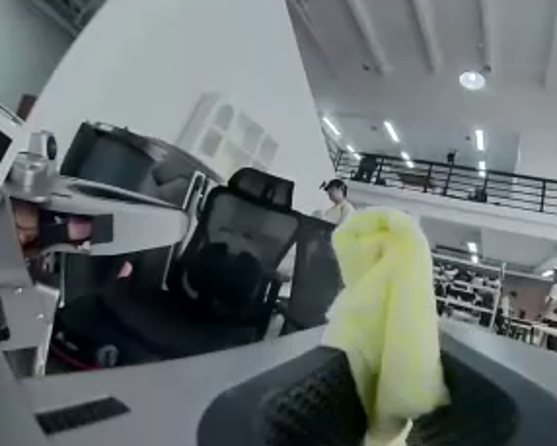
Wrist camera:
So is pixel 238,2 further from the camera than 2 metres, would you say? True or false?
True.
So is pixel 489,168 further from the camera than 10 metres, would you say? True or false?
False.
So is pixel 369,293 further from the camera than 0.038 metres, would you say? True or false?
True.
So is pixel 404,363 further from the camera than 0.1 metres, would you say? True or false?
False.
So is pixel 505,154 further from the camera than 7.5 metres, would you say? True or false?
False.
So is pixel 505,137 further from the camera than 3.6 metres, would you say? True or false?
True.
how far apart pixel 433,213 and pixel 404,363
5.89 metres.
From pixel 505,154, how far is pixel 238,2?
5.43 metres.
